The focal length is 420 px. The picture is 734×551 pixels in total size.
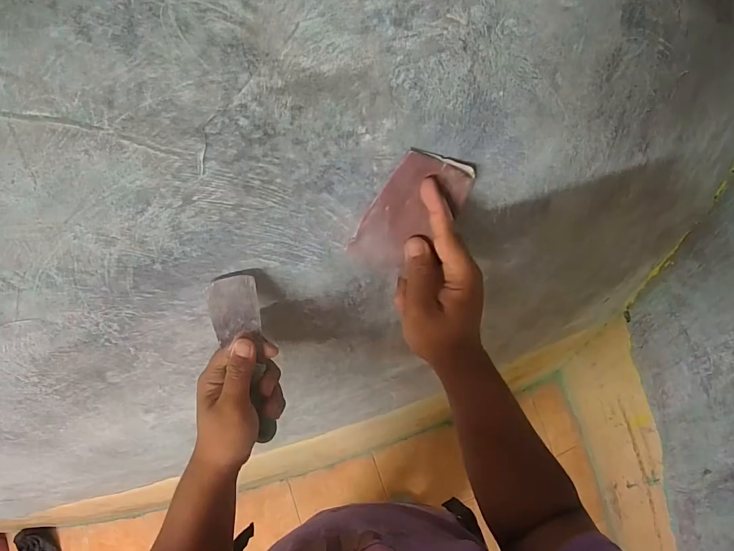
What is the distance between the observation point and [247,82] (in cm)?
18.5

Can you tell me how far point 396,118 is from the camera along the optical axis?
24.5cm

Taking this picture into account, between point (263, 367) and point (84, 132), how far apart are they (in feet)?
0.79

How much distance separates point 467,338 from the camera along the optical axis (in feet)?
1.09

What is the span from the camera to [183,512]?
302mm

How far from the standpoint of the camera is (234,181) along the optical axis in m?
0.23

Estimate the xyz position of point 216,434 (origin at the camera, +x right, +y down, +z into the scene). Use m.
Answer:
(-0.120, 0.129, 0.302)

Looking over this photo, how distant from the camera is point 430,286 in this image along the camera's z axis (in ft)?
1.05

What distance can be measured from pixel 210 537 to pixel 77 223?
29.7 centimetres

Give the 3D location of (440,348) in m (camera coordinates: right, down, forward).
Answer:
(0.060, 0.056, 0.325)

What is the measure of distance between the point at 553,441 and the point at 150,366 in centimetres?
143.4

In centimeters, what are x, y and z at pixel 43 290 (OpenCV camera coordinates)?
(-22.6, 0.3, 22.8)

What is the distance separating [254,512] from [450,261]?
1.25 m

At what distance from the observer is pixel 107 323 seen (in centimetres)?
28.9

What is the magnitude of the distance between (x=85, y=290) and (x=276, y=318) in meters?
0.18

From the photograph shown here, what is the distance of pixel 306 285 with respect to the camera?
36.2cm

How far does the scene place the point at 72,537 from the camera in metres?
1.09
